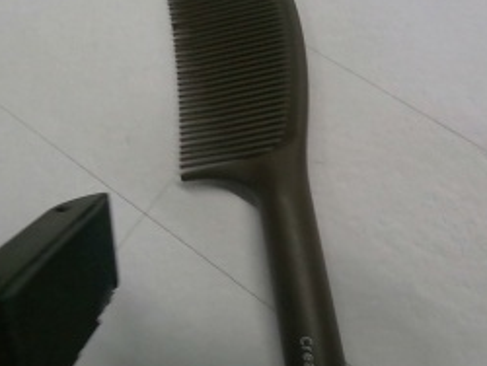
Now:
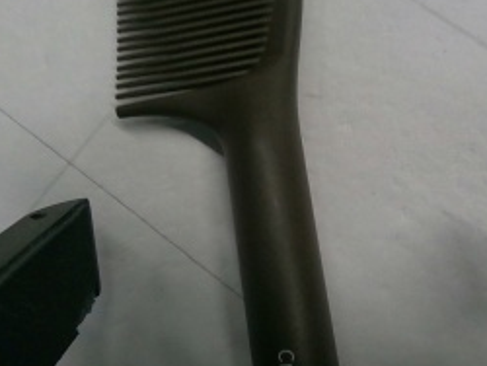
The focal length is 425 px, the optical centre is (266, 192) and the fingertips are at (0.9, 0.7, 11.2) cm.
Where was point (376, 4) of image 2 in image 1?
[361, 96]
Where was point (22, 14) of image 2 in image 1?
[110, 109]
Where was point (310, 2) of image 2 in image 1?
[314, 96]
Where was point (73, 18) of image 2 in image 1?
[147, 111]
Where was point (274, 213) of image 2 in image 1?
[294, 244]
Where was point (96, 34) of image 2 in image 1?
[163, 122]
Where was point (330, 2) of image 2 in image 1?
[327, 96]
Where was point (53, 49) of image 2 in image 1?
[132, 133]
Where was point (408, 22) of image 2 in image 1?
[383, 108]
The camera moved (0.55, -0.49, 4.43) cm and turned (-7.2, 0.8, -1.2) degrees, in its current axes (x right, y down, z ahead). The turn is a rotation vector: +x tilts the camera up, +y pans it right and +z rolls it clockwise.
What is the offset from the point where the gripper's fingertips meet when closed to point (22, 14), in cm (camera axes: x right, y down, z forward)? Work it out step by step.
In image 1: (110, 109)
Lens distortion: small
With the camera's turn undone = (110, 109) rotated by (7.2, -0.8, 1.2) degrees = (100, 48)
Parallax in x = 100 − 22 = 78 px
Pixels from centre = 100 − 266 = -166 px
Depth = (focal length × move right − pixels from centre × move ahead) ÷ parallax = (425 × 0.55 − (-166) × 4.43) ÷ 78 = (233.75 − (-735.38)) ÷ 78 = 969.13 ÷ 78 = 12.4 cm
Right of the camera = (x − centre x) × depth ÷ focal length = (22 − 266) × 12.4 ÷ 425 = -7.1 cm
Down from the camera = (y − centre y) × depth ÷ focal length = (14 − 192) × 12.4 ÷ 425 = -5.2 cm
Offset = (right, down, depth) − fingertips = (-7.1, -5.2, 12.4) − (0.9, 0.7, 11.2) = (-8.0, -5.9, 1.2) cm
Between the fingers? no
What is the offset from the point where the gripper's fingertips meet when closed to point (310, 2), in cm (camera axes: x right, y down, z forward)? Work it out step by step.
In image 1: (314, 96)
Lens distortion: small
With the camera's turn undone = (314, 96) rotated by (7.2, -0.8, 1.2) degrees = (312, 39)
Parallax in y = 39 − 2 = 37 px
Pixels from centre = 39 − 192 = -153 px
Depth = (focal length × move down − pixels from centre × move ahead) ÷ parallax = (425 × (-0.49) − (-153) × 4.43) ÷ 37 = (-208.25 − (-677.79)) ÷ 37 = 469.54 ÷ 37 = 12.7 cm
Right of the camera = (x − centre x) × depth ÷ focal length = (310 − 266) × 12.7 ÷ 425 = 1.3 cm
Down from the camera = (y − centre y) × depth ÷ focal length = (2 − 192) × 12.7 ÷ 425 = -5.7 cm
Offset = (right, down, depth) − fingertips = (1.3, -5.7, 12.7) − (0.9, 0.7, 11.2) = (0.4, -6.4, 1.5) cm
Between the fingers? no
